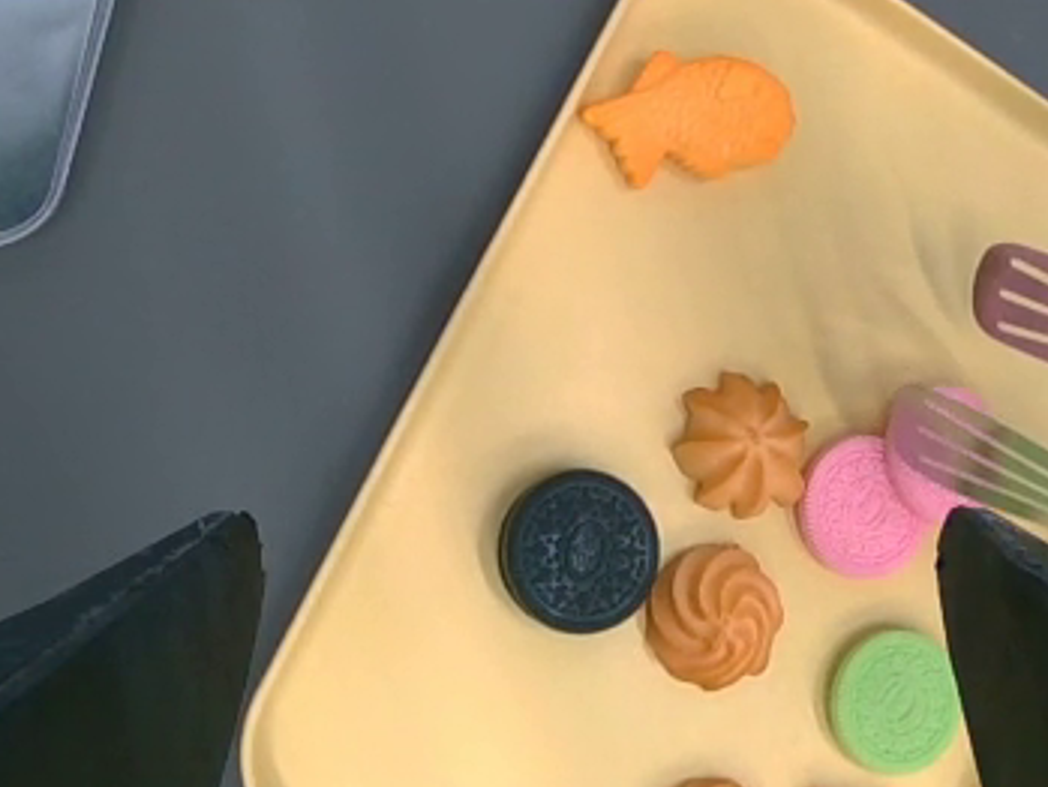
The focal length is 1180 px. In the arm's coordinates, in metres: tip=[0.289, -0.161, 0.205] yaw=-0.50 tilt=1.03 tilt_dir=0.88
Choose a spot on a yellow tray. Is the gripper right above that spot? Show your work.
Yellow tray: at (463, 761)
Where the gripper would land: (403, 542)
Error right in the image ~ 0.017 m
Error up in the image ~ -0.061 m
Image right, in the arm's axes = (cos(yaw), sin(yaw)) = (cos(-0.50), sin(-0.50)) = (0.878, -0.479)
Image up, in the arm's axes = (-sin(yaw), cos(yaw)) = (0.479, 0.878)
Move = error right * image right + error up * image up = 0.017 * (0.878, -0.479) + (-0.061) * (0.479, 0.878) = (-0.014, -0.062) m
Goal = tip + move = (0.289, -0.161) + (-0.014, -0.062) = (0.275, -0.223) m
Distance to move = sqrt((-0.014)**2 + (-0.062)**2) = 0.064 m
Lined up (within 0.02 m)? 0.064 >= 0.02, so no
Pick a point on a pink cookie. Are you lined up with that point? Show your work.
Pink cookie: at (857, 524)
Where the gripper would land: (403, 542)
Error right in the image ~ 0.137 m
Error up in the image ~ 0.005 m
Image right, in the arm's axes = (cos(yaw), sin(yaw)) = (cos(-0.50), sin(-0.50)) = (0.878, -0.479)
Image up, in the arm's axes = (-sin(yaw), cos(yaw)) = (0.479, 0.878)
Move = error right * image right + error up * image up = 0.137 * (0.878, -0.479) + 0.005 * (0.479, 0.878) = (0.123, -0.061) m
Goal = tip + move = (0.289, -0.161) + (0.123, -0.061) = (0.412, -0.222) m
Distance to move = sqrt(0.123**2 + (-0.061)**2) = 0.137 m
Lined up (within 0.02 m)? 0.137 >= 0.02, so no
